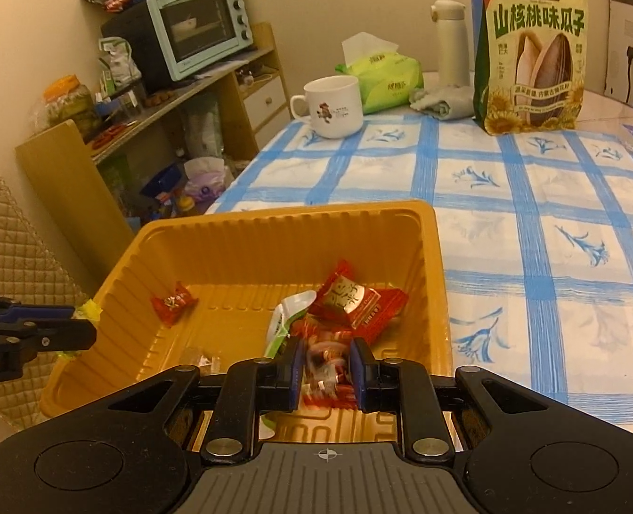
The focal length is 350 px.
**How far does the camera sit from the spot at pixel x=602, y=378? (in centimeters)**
18.3 cm

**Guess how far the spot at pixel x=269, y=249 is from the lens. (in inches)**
12.0 in

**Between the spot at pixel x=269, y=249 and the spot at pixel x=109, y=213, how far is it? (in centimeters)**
61.8 cm

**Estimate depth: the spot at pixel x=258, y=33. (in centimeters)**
115.4 cm

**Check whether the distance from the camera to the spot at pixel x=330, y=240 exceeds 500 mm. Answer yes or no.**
No

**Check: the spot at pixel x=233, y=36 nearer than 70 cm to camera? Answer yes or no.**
No

